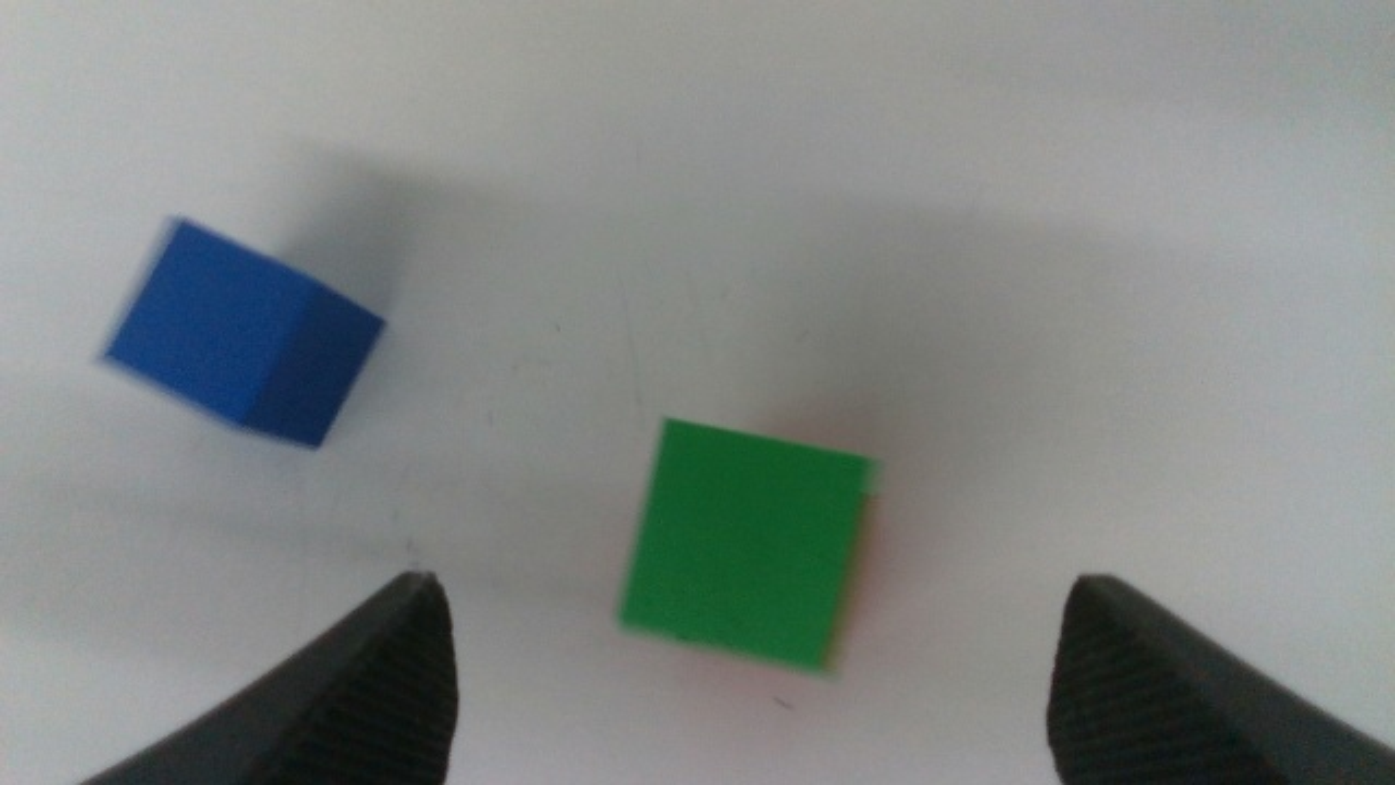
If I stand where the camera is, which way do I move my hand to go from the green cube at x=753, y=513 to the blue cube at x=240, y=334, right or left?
left
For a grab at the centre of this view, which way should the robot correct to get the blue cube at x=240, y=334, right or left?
left
